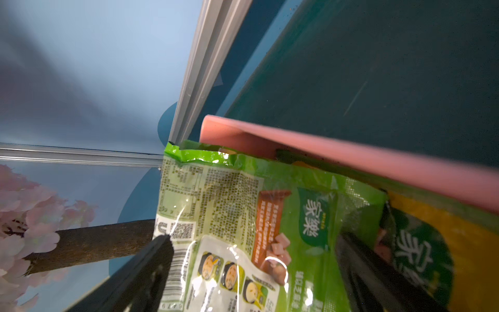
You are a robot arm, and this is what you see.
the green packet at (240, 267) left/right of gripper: Left
